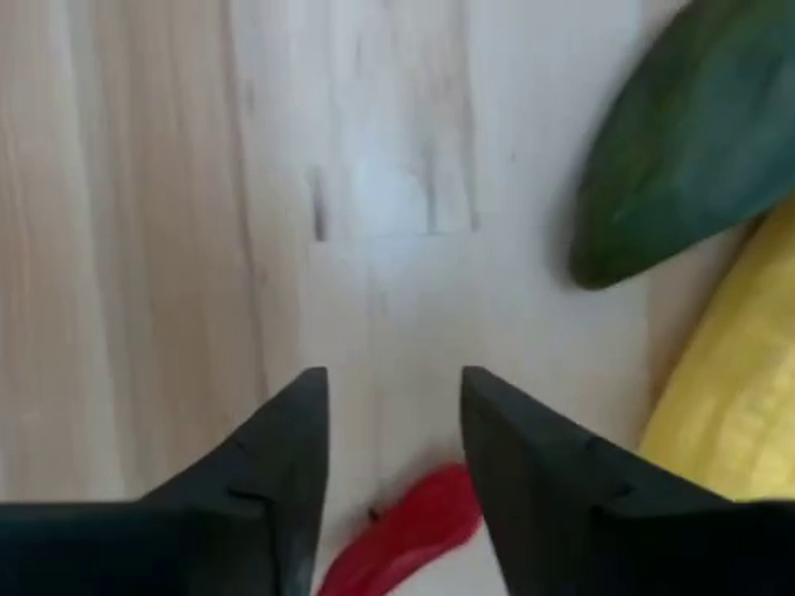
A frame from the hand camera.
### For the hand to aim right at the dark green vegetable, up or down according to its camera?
Up

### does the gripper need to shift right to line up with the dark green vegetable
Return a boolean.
True

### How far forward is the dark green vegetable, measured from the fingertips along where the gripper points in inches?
Around 0.7in

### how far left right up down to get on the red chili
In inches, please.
0.4in right, then 1.3in down

